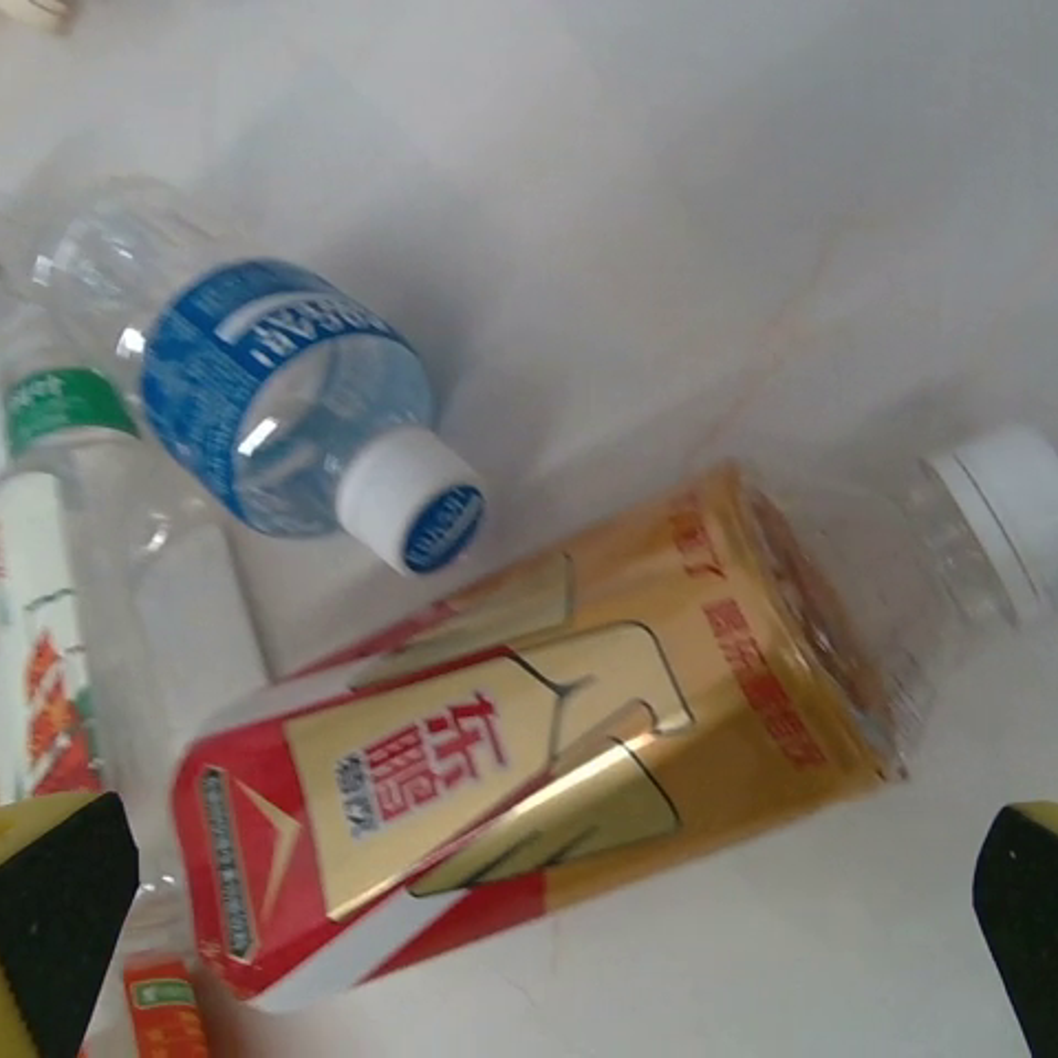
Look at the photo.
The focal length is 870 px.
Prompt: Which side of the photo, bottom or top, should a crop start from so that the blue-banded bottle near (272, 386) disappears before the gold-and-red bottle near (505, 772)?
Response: Top

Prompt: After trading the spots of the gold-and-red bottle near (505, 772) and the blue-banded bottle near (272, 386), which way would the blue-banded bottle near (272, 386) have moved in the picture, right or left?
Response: Right

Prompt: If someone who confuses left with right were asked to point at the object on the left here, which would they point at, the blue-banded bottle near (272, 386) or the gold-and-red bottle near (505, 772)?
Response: The gold-and-red bottle

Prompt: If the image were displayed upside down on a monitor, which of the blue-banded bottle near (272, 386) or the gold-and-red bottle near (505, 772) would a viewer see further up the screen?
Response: The gold-and-red bottle

